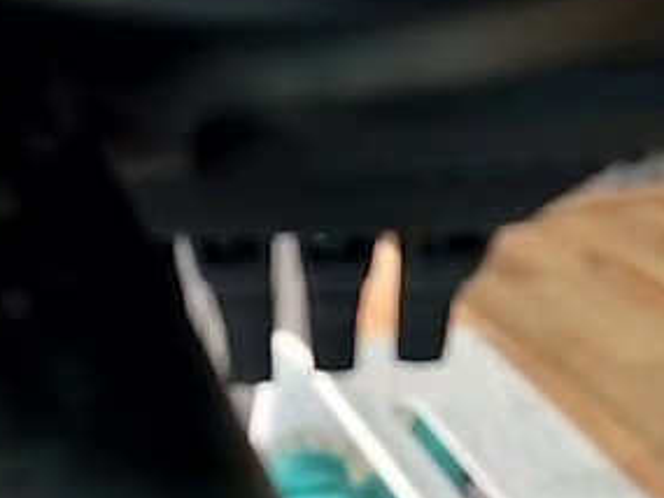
Work out how far the point at (523, 91) is from the camera's viewpoint. about 0.058 metres
depth of the point at (441, 189) about 0.076 metres
What's the spatial distance between the point at (523, 91) and the point at (655, 285)? about 0.507 metres
Estimate the distance from the camera to the point at (248, 359). about 0.146 metres
Could you estimate how far the point at (453, 208) is from the camera? about 0.080 metres
I want to know how far the point at (453, 208) is from the point at (248, 359). about 0.078 metres
